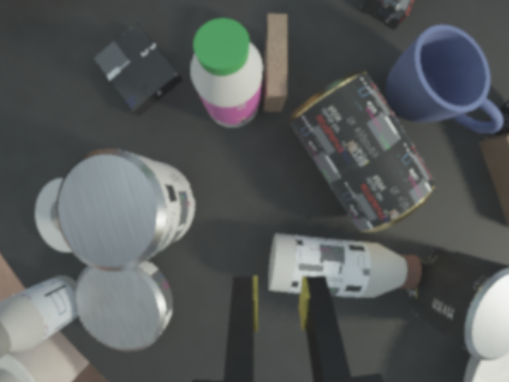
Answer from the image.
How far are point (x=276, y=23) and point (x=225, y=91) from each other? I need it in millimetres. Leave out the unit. 91
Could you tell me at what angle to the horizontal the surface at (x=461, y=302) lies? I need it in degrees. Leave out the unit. 90
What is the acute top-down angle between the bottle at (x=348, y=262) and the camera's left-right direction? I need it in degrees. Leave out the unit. 8
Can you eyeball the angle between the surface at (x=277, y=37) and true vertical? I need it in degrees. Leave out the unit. 90
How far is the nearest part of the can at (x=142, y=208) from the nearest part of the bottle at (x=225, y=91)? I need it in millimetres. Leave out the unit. 54
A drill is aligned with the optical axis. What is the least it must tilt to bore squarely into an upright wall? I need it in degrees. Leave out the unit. 89
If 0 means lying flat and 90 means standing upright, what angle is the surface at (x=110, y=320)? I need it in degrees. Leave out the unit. 0
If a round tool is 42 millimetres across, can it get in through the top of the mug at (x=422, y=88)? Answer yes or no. yes
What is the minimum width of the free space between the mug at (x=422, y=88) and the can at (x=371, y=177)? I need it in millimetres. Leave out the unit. 19
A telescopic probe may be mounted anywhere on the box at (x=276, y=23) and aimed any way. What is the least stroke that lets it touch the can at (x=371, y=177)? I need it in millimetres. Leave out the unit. 12
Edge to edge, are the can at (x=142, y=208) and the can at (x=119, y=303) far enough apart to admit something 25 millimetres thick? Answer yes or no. no
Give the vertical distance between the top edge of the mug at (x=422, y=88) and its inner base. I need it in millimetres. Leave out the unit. 74
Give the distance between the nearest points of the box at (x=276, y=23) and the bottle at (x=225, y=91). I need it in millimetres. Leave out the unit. 4
